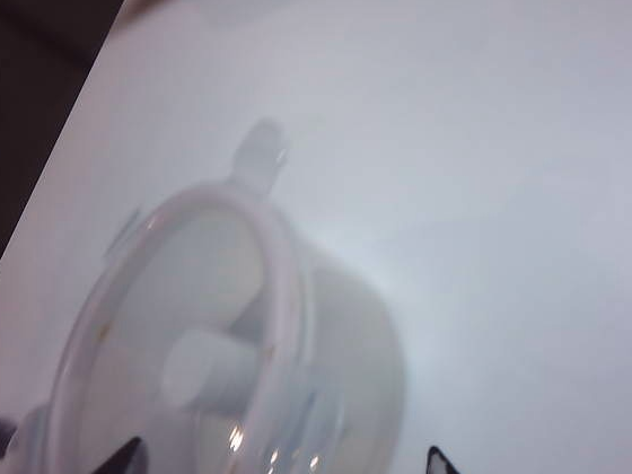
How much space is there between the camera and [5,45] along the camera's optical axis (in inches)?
31.18

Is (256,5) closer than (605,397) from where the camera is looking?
No

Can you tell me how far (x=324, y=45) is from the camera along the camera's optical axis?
37.5 cm

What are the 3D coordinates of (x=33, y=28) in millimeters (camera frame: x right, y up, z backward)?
(-435, 321, -814)

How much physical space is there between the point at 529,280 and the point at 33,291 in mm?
584

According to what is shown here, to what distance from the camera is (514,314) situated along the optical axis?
0.643 ft

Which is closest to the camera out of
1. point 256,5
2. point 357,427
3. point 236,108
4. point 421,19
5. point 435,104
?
point 357,427

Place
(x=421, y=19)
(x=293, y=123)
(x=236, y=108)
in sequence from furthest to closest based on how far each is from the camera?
(x=236, y=108) → (x=293, y=123) → (x=421, y=19)

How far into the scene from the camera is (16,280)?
673 millimetres

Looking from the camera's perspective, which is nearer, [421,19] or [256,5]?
[421,19]

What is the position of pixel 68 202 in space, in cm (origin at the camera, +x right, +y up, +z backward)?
(-30.6, 4.2, -64.9)

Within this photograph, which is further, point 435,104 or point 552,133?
point 435,104

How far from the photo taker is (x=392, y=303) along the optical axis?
24.3 cm

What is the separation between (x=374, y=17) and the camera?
345mm

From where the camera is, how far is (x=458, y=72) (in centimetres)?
27.1

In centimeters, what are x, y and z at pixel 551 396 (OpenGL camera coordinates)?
(8.2, -5.5, -17.5)

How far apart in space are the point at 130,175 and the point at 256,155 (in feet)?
0.711

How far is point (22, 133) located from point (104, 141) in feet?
0.900

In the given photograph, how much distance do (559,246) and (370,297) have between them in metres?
0.092

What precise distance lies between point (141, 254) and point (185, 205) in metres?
0.033

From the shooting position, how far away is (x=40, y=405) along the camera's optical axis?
1.553 feet

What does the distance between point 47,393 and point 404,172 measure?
15.56 inches

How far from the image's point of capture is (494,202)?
225 mm
